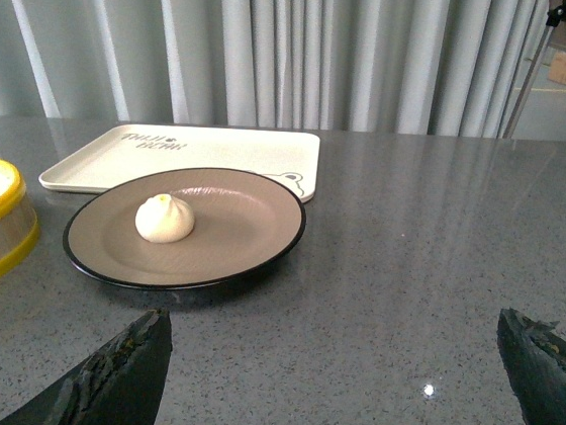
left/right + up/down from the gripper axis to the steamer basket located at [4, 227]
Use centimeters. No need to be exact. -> left 28 cm; down 11 cm
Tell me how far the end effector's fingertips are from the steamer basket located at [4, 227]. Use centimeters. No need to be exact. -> 39 cm
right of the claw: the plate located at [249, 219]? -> no
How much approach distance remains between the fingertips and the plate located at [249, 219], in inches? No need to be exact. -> 12 in
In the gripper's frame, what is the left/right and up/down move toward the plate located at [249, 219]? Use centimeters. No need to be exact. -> left 6 cm; down 13 cm
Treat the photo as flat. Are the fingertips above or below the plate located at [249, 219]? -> below
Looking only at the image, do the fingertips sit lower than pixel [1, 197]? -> yes
